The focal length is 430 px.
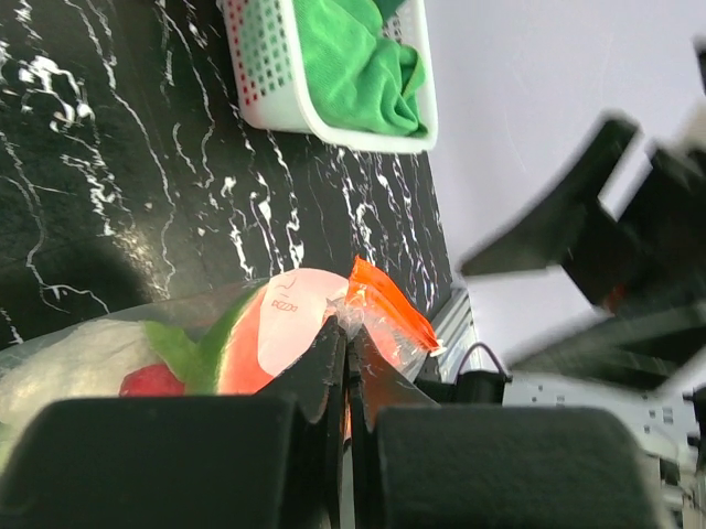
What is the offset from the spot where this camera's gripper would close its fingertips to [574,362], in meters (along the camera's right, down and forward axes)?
(0.108, 0.026, 0.057)

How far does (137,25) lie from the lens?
0.320m

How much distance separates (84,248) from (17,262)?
3.8cm

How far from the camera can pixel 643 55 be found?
605 millimetres

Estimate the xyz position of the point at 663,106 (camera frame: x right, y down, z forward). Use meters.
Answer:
(0.447, -0.235, 0.615)

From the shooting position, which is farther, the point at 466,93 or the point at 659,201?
the point at 466,93

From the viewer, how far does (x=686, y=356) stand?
197mm

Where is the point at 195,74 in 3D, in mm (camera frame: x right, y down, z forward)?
(-134, -165, 361)

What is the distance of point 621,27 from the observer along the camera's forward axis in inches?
23.82

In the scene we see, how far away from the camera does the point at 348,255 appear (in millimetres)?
536

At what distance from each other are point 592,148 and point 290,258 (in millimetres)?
297

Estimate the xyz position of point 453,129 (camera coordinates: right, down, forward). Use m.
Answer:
(0.178, -0.249, 0.768)

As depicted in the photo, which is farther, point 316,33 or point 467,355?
point 467,355

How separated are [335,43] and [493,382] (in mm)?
438

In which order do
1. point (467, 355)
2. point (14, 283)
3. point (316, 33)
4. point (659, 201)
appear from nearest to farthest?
point (659, 201)
point (14, 283)
point (316, 33)
point (467, 355)

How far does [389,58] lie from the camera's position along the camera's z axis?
0.446 metres

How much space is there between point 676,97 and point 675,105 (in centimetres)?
1.0

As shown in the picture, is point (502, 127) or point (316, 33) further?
point (502, 127)

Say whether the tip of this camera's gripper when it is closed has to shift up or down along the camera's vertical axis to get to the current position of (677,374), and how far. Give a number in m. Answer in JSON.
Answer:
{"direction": "down", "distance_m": 0.031}

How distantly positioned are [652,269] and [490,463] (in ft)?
0.769

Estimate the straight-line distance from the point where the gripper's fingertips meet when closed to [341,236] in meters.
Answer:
0.382

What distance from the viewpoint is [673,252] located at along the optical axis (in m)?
0.206

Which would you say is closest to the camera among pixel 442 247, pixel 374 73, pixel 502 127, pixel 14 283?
pixel 14 283

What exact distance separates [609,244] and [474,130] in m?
0.561

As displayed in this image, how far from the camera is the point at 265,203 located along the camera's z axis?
0.423 m

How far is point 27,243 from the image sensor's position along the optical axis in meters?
0.255

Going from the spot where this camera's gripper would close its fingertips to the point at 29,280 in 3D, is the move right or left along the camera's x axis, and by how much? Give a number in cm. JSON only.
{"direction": "left", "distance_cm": 19.3}
